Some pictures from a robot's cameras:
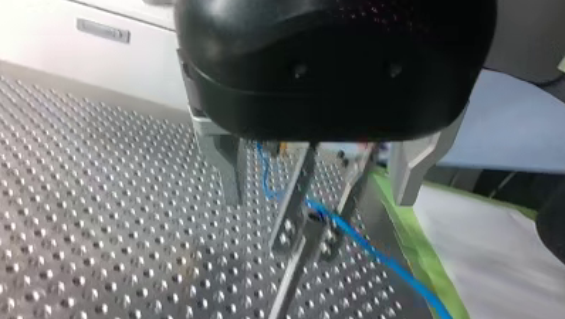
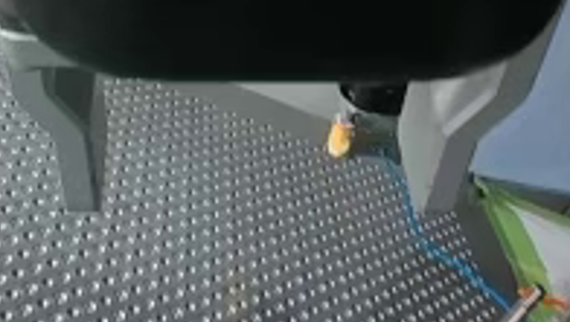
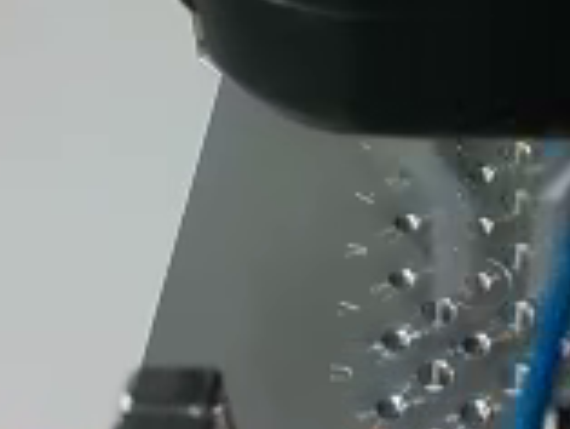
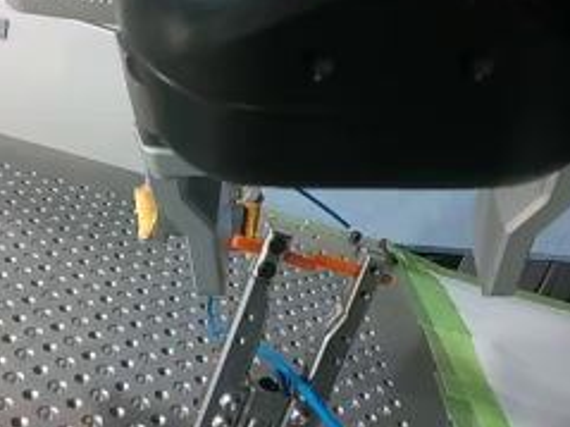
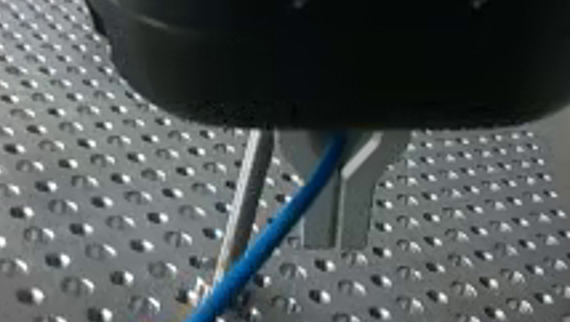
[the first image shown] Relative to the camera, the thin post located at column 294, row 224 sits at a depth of 18.5 centimetres.
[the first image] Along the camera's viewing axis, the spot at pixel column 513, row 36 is 107.3 centimetres out.
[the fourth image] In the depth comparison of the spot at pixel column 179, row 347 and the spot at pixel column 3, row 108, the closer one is the spot at pixel column 179, row 347.
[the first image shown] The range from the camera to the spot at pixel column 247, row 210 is 42.2 centimetres.
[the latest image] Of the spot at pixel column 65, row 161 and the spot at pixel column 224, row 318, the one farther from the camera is the spot at pixel column 65, row 161.
